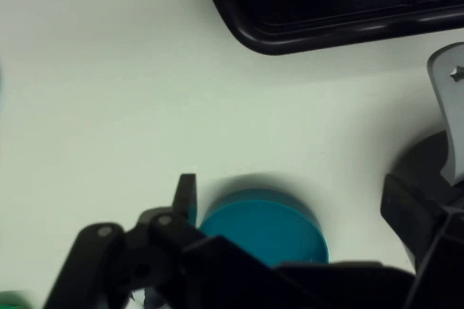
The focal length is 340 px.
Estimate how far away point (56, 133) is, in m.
0.307
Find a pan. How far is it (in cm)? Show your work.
Location: (263, 228)
Endpoints: (217, 200), (328, 254)
Size in pixels = √((328 − 217)² + (254 − 200)²) = 123 px
Actual size ≈ 10.2 cm
Distance = focal length × actual size / size in pixels = 340 × 10.2 / 123 = 28.2 cm
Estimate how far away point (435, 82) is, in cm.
17.5
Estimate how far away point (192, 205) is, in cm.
13.9
